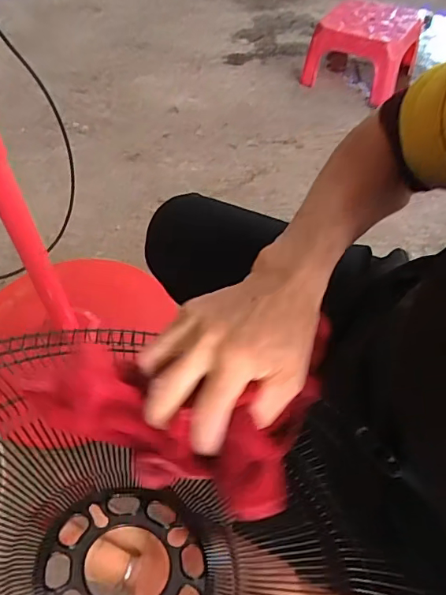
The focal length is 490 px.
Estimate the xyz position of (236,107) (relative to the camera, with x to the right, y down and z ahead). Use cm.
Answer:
(4.4, -60.4, 156.1)

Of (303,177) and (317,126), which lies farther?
(317,126)

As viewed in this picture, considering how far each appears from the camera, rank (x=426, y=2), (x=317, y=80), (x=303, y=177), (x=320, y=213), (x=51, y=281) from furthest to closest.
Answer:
(x=426, y=2), (x=317, y=80), (x=303, y=177), (x=51, y=281), (x=320, y=213)

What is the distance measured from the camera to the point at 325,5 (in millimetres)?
2102

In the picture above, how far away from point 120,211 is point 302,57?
99.8 cm

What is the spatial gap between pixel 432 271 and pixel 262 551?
328 millimetres

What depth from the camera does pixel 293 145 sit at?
55.32 inches

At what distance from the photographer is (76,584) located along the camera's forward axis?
0.256m

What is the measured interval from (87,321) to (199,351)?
696 mm

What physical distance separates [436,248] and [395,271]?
0.724 meters

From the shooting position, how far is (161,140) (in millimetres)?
1433

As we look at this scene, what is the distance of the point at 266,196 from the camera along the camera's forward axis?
1.255 m

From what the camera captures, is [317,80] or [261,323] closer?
[261,323]

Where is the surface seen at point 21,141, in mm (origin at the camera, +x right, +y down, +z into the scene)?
(-576, -445, 1394)

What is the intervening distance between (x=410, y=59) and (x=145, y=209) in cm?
99.0

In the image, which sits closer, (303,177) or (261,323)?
(261,323)

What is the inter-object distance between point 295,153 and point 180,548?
4.109 ft

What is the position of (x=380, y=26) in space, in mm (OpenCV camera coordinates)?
(467, -804, 1460)

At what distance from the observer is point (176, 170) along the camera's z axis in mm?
1334

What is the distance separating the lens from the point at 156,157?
1.378 meters

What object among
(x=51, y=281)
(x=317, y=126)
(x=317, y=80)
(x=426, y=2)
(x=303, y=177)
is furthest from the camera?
(x=426, y=2)

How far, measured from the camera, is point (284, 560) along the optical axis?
0.308 m

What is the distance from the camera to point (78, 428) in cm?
32.0
